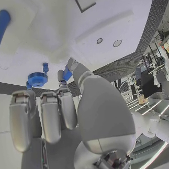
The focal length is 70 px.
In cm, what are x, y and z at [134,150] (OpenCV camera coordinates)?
(216.5, 222.8, 206.6)

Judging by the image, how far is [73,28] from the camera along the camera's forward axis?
0.099 meters

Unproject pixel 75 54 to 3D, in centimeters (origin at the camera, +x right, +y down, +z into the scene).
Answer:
(-2.1, -5.5, 15.3)

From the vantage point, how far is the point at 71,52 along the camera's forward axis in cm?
14.5

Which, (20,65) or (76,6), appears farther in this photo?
(20,65)

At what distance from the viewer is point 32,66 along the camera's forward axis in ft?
0.461

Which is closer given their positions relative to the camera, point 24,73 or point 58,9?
point 58,9

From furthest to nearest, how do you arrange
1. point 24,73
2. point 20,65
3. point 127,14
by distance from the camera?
point 24,73 → point 20,65 → point 127,14

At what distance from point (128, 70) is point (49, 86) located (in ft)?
1.579

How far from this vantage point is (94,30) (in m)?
0.109

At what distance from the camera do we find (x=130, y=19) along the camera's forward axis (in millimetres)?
94

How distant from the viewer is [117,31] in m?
0.117

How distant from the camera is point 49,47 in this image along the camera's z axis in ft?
0.379

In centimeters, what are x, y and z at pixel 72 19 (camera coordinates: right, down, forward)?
(-1.7, -7.6, 8.5)

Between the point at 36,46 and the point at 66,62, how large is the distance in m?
0.078

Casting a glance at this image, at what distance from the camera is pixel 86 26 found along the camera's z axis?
102mm

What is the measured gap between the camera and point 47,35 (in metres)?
0.093

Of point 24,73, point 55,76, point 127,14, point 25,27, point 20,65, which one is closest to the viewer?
point 25,27

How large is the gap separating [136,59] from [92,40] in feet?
0.948

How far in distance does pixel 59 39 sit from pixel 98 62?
0.133m

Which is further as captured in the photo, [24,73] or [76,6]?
[24,73]

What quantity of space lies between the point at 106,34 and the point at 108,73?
0.854ft

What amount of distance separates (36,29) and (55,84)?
0.231 meters
